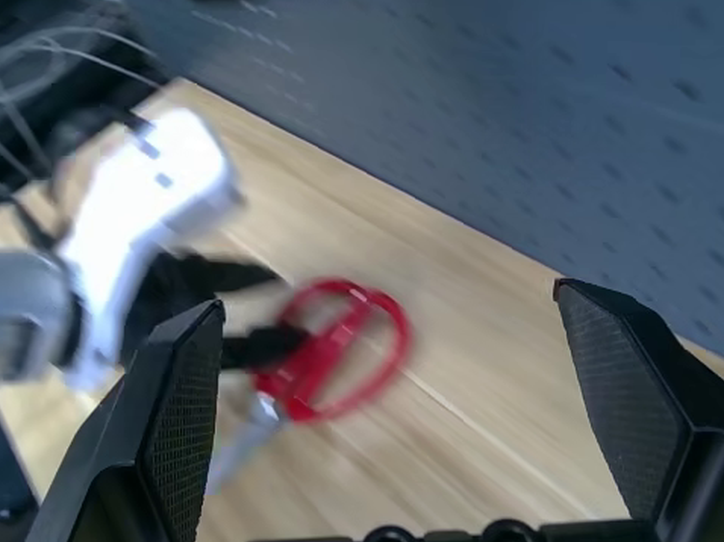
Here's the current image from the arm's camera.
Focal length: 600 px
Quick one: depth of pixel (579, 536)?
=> Roughly 6.3cm.
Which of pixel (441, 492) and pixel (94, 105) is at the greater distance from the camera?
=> It would be pixel (94, 105).
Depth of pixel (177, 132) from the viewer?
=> Close to 25.9cm.
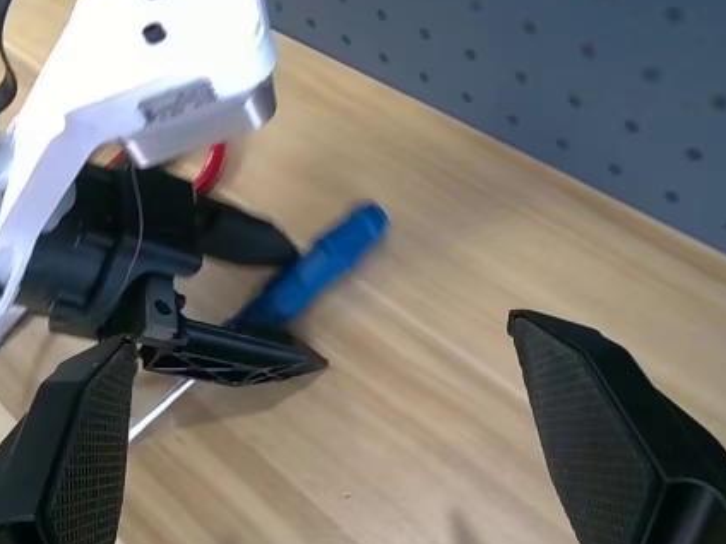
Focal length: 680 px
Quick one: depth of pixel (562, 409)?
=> Roughly 11.2cm.
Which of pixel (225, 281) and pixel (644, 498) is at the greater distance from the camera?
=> It would be pixel (225, 281).
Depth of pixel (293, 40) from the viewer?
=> Close to 42.0cm.
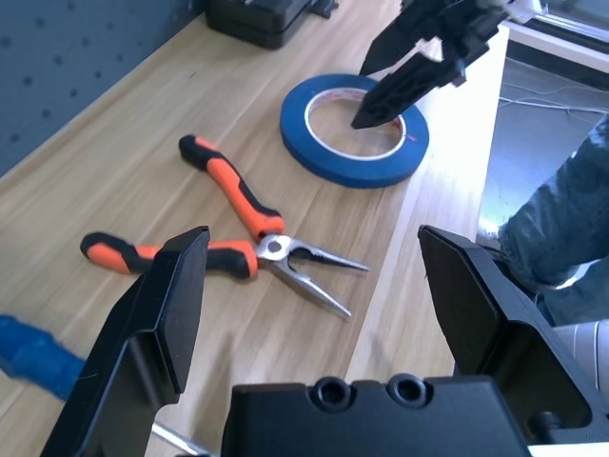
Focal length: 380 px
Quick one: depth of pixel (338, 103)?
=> Roughly 36.7cm.
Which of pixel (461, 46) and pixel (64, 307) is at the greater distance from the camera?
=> It would be pixel (461, 46).
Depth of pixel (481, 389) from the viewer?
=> Close to 6.1cm.
